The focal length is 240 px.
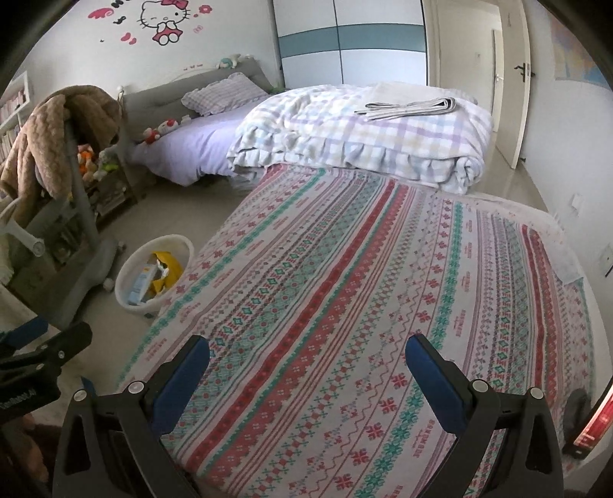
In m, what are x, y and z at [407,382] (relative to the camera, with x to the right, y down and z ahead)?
(0.098, 0.111, 0.200)

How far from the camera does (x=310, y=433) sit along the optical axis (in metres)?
0.18

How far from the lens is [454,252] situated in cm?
31.0

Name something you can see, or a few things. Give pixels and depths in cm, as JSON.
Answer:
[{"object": "folded checked quilt", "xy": [364, 138], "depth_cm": 41.6}, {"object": "patterned sheet", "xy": [345, 287], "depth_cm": 29.0}, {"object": "yellow wrapper", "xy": [172, 266], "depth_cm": 39.2}, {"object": "folded newspaper", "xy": [414, 106], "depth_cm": 34.5}]

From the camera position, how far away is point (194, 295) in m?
0.30

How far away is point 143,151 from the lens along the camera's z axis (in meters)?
1.09

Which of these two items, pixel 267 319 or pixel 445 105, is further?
pixel 445 105

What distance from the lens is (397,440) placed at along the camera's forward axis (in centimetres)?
16.1

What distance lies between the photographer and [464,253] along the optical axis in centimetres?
30.7

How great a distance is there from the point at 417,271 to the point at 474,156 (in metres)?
0.25

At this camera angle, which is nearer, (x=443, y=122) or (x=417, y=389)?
(x=417, y=389)

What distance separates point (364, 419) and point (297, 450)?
0.219 feet

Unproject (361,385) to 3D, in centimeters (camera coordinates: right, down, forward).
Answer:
(5.2, 11.2, 20.4)

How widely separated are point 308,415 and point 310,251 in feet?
0.73

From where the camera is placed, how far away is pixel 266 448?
0.551 ft

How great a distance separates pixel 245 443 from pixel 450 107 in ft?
1.95

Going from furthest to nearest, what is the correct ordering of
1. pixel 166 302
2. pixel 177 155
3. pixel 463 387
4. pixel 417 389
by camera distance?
1. pixel 177 155
2. pixel 166 302
3. pixel 417 389
4. pixel 463 387

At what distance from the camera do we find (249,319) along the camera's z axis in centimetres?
27.2
